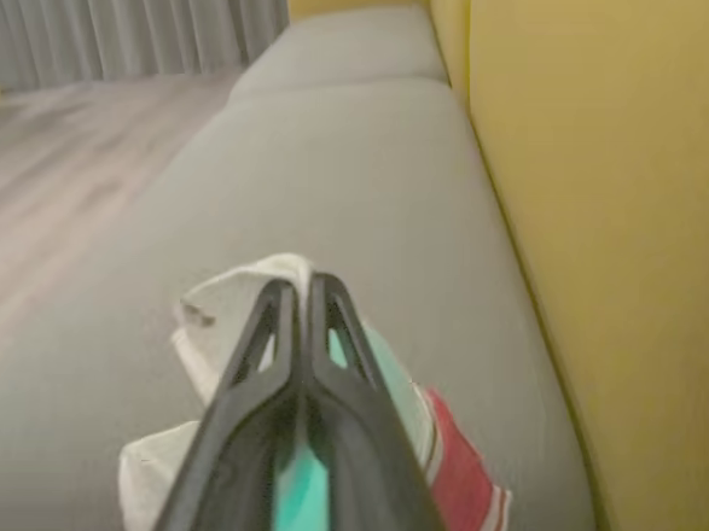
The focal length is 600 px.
| viewer distance to the point at (89,286) | 0.664 m. |
| 3D distance between the point at (644,228) and the point at (65,13) | 3.868 m. |
| camera depth of the point at (77,29) | 3.434 m. |
| greater camera distance (the point at (311,202), the point at (65,13)) | The point at (65,13). |
| farther from viewpoint the point at (568,13) vs the point at (644,228) | The point at (568,13). |
| camera-to-point at (685,422) distance | 0.373 m. |
| d(the point at (77,29), the point at (685,422)) | 3.908 m. |
| the point at (311,202) to the point at (89,286) dist | 0.294 m. |
